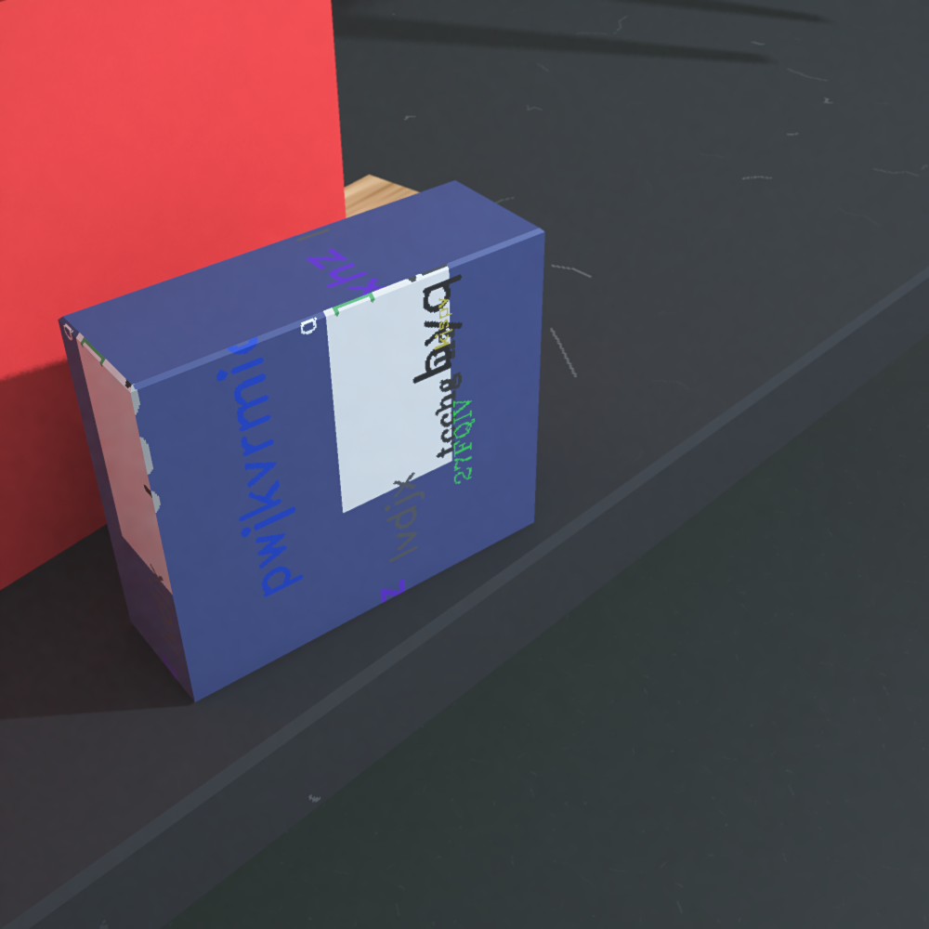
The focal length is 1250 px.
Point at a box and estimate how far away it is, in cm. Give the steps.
Location: (313, 425)
Endpoints: (106, 516), (539, 367)
Size in the image = √((539 − 106)² + (516 − 367)²) = 458 px
Actual size ≈ 9.5 cm
Depth = focal length × actual size ÷ size in the image = 1250 × 9.5 ÷ 458 = 25.9 cm
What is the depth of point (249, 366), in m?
0.219
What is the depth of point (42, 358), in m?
0.264
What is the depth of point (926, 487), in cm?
145.5
